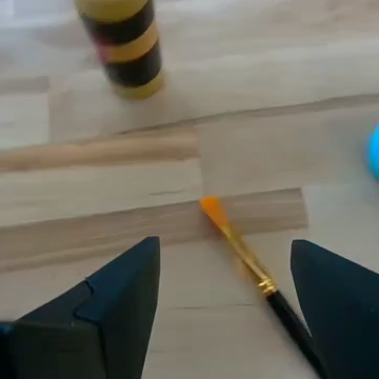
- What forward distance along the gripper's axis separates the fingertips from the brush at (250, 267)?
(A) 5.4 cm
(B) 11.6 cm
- (A) 5.4 cm
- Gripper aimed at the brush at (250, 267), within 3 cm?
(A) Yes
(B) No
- (B) No
